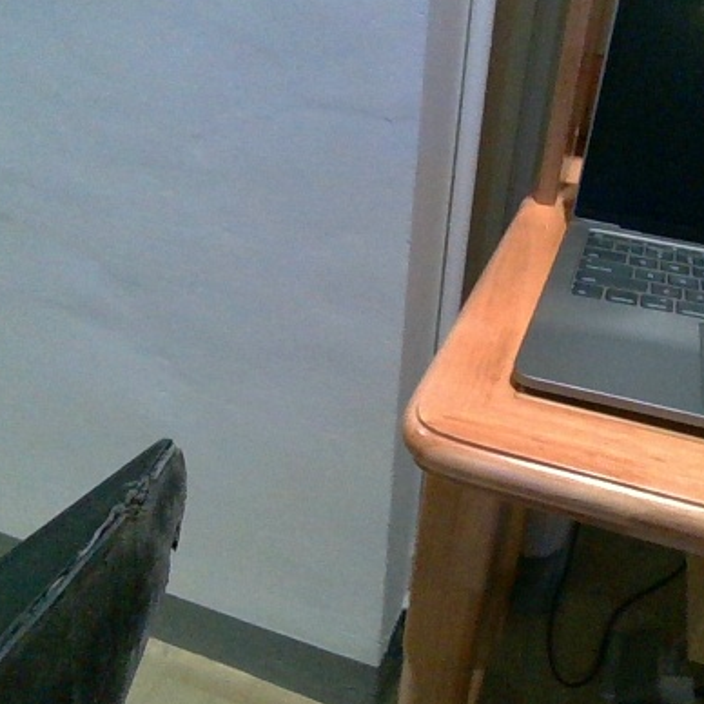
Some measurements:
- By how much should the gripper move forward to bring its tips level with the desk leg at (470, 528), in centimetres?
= 18.1
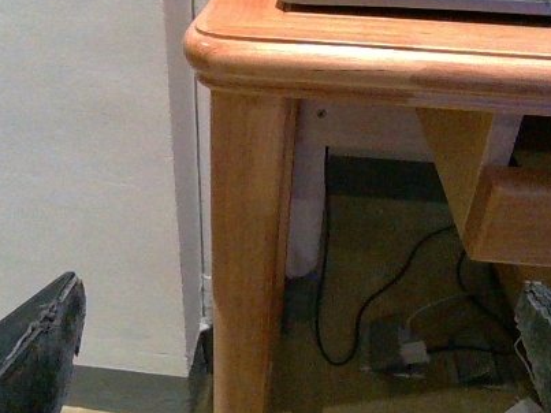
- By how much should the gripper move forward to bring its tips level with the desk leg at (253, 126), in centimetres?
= 18.4
